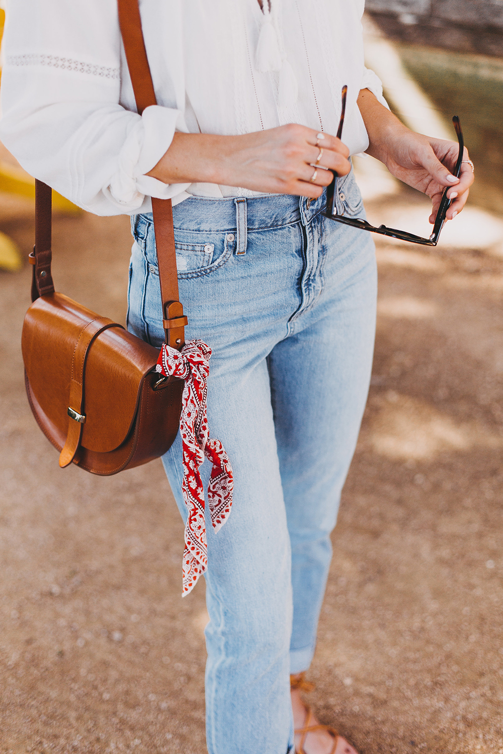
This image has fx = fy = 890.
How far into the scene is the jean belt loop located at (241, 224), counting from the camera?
That's 1.039 m.

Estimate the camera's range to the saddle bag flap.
1.107 m from the camera.

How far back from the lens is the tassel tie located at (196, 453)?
Its depth is about 1.047 m.

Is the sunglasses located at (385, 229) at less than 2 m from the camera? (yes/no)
Yes

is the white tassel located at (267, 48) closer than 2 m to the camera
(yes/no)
Yes

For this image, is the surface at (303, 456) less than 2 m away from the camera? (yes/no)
Yes

